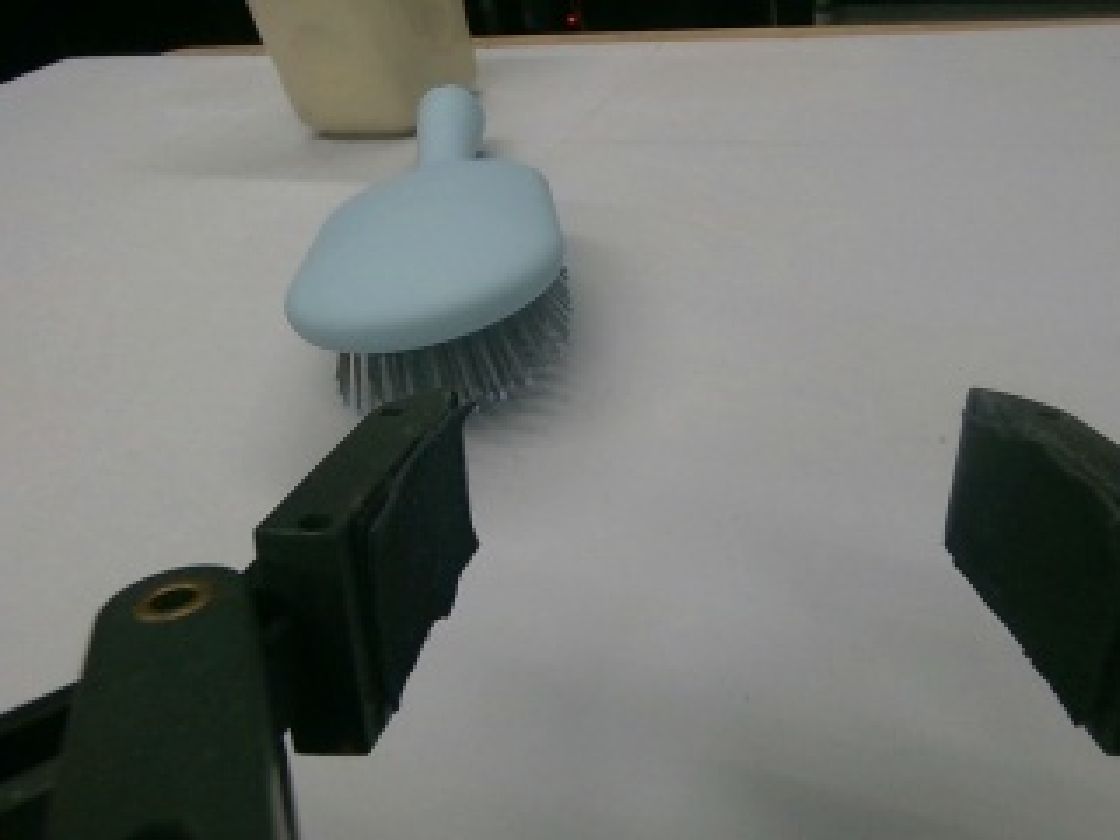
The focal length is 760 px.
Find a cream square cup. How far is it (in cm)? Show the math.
Pixel: (362, 61)
Edges: (278, 68), (474, 68)
Size in the image = 474 - 278 = 196 px
Real size ~ 9.3 cm
Distance from the camera = focal length * real size / size in the image = 760 * 9.3 / 196 = 36.1 cm
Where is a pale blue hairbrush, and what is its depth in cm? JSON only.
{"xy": [435, 264], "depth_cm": 18.0}
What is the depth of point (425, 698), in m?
0.145
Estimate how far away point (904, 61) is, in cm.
37.3
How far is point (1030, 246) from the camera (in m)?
0.235
